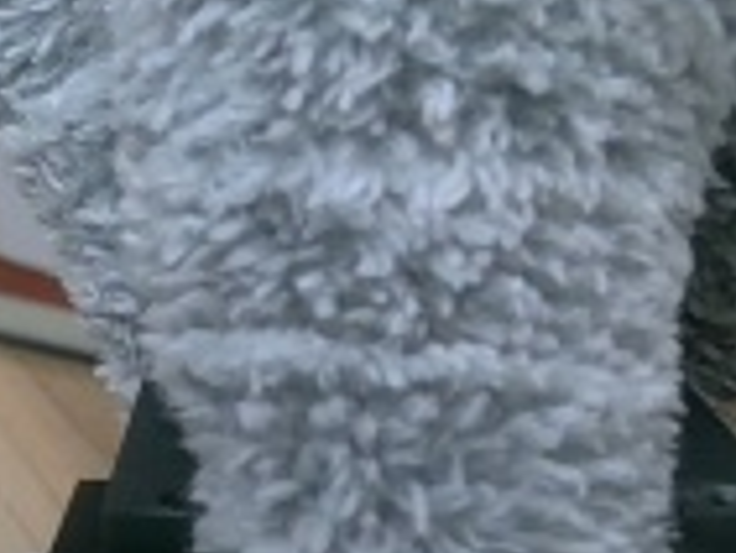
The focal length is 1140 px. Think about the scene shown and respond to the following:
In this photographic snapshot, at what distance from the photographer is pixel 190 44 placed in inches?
2.67

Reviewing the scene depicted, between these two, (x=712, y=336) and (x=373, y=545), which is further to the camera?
(x=712, y=336)

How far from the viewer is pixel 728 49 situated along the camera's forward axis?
0.070 meters

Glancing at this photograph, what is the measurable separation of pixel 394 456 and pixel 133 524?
20 mm

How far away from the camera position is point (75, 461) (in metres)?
0.185

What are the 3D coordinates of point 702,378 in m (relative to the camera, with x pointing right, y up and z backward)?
(0.029, -0.009, -0.099)

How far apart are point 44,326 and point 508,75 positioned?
13.3 centimetres

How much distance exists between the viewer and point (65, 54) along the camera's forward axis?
3.40 inches

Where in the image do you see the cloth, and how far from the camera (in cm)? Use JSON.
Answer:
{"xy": [404, 127], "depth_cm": 6.6}

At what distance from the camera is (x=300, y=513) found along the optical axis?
0.069 metres

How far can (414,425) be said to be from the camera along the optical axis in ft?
0.220

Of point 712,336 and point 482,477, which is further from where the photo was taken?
point 712,336

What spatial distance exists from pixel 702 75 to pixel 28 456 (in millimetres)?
146

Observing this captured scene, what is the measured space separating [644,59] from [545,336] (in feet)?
0.056

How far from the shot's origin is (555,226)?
68 millimetres

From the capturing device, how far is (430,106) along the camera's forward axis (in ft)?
0.214

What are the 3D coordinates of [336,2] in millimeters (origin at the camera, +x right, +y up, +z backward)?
(-2, 15, -65)
